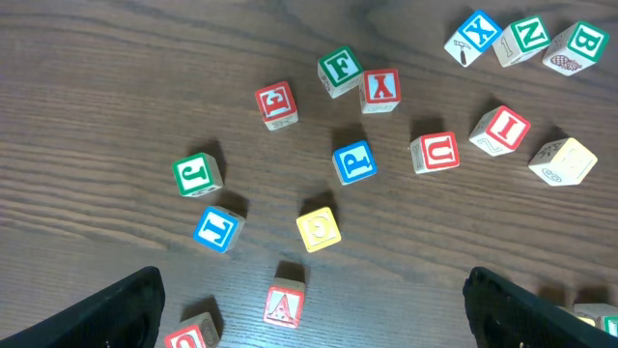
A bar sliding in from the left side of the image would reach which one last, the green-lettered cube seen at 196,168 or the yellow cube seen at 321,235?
The yellow cube.
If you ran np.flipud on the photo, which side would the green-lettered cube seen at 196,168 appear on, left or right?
Left.
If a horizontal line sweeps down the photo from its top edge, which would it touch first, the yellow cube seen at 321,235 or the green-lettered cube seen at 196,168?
The green-lettered cube.
